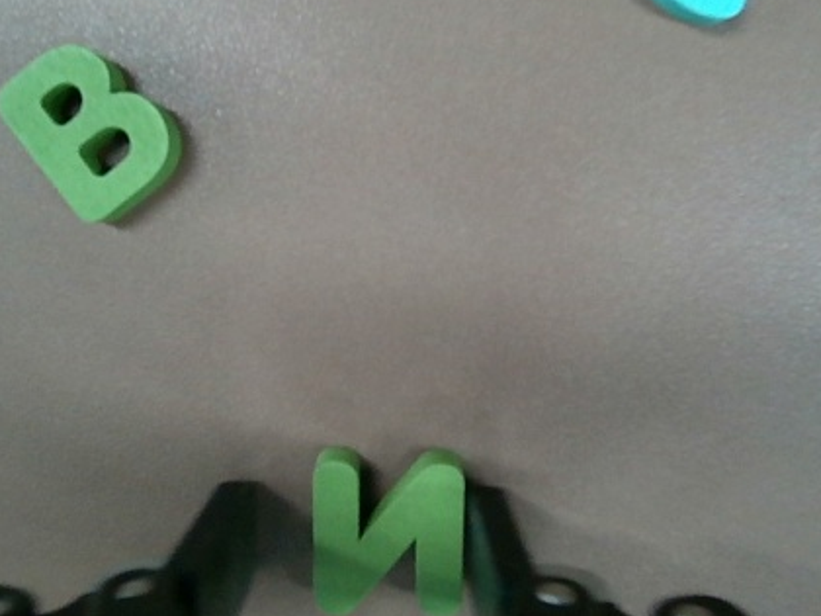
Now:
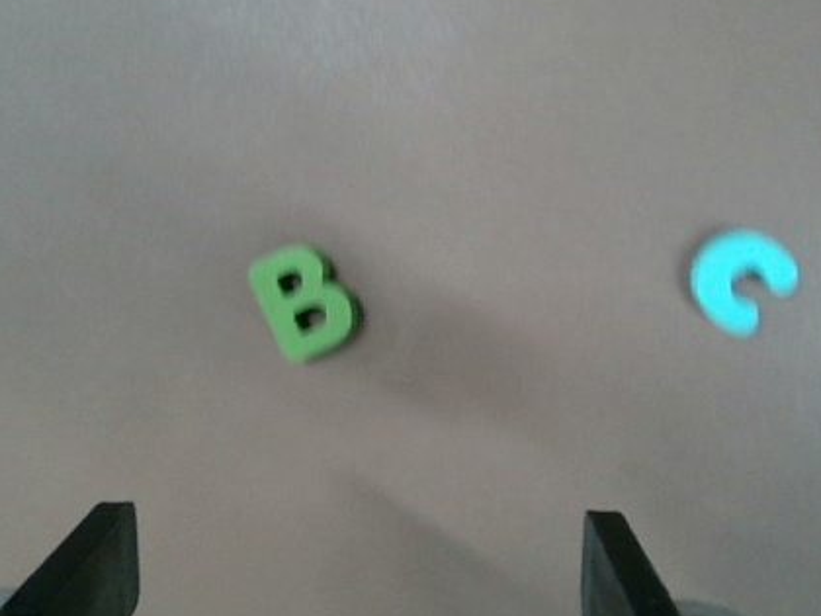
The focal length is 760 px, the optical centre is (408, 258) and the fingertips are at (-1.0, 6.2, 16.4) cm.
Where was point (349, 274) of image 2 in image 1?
[157, 77]
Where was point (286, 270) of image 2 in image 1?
[54, 88]
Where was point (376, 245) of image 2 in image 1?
[191, 28]
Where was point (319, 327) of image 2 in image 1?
[123, 161]
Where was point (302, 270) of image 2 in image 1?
[77, 83]
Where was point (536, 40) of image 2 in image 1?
out of view
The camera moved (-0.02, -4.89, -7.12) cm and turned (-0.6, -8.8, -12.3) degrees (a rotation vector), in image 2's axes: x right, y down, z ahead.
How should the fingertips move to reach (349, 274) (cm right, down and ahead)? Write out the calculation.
In image 1: (157, 77)
Lens distortion: small
Without the rotation = (157, 77) rotated by (0.6, 8.8, 12.3) degrees = (323, 39)
Parallax in y = 39 - 274 = -235 px
Pixels from centre = 39 - 258 = -219 px
Depth = (focal length * move down - pixels from centre * move ahead) / parallax = (760 * (-4.89) - (-219) * (-7.12)) / (-235) = (-3716.4 - 1559.28) / (-235) = -5275.68 / (-235) = 22.4 cm
Right of the camera = (x - centre x) * depth / focal length = (349 - 408) * 22.4 / 760 = -1.7 cm
Down from the camera = (y - centre y) * depth / focal length = (274 - 258) * 22.4 / 760 = 0.5 cm
Offset = (right, down, depth) - fingertips = (-1.7, 0.5, 22.4) - (-1.0, 6.2, 16.4) = (-0.7, -5.7, 6.0) cm
Between the fingers? no
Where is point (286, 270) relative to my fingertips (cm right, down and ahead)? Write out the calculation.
In image 1: (54, 88)
Lens distortion: small
Without the rotation = (54, 88) rotated by (0.6, 8.8, 12.3) degrees = (228, 33)
Parallax in y = 33 - 270 = -237 px
Pixels from centre = 33 - 258 = -225 px
Depth = (focal length * move down - pixels from centre * move ahead) / parallax = (760 * (-4.89) - (-225) * (-7.12)) / (-237) = (-3716.4 - 1602) / (-237) = -5318.4 / (-237) = 22.4 cm
Right of the camera = (x - centre x) * depth / focal length = (286 - 408) * 22.4 / 760 = -3.6 cm
Down from the camera = (y - centre y) * depth / focal length = (270 - 258) * 22.4 / 760 = 0.4 cm
Offset = (right, down, depth) - fingertips = (-3.6, 0.4, 22.4) - (-1.0, 6.2, 16.4) = (-2.6, -5.8, 6.0) cm
Between the fingers? no
